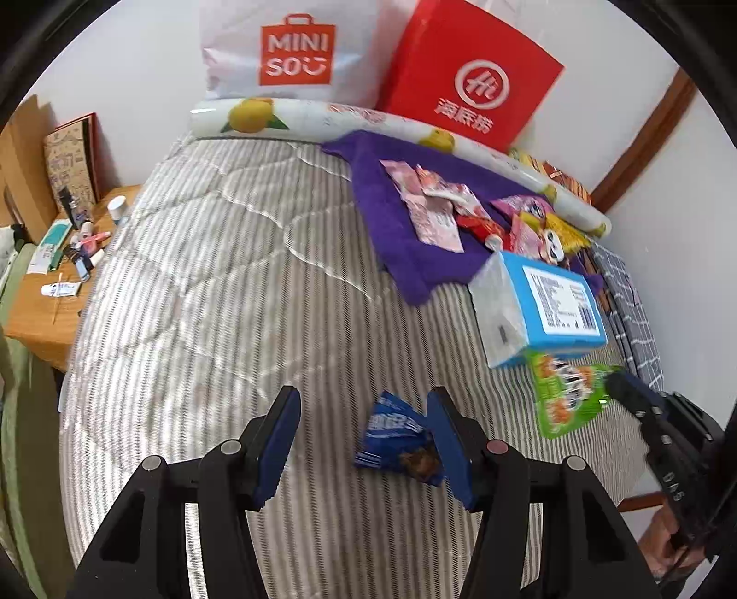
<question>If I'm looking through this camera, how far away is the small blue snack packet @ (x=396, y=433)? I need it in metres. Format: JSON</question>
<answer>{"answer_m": 0.165}</answer>
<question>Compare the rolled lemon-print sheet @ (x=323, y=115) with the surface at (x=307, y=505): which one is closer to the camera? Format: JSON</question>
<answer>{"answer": "surface at (x=307, y=505)"}</answer>
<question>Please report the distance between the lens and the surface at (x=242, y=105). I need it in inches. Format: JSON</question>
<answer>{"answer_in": 9.5}</answer>
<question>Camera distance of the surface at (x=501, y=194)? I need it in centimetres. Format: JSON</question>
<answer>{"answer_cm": 37.8}</answer>
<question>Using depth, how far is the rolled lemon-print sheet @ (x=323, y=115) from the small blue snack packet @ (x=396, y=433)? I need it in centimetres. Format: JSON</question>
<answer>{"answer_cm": 34.2}</answer>
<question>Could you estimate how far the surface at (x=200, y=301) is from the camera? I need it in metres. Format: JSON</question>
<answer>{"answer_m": 0.182}</answer>
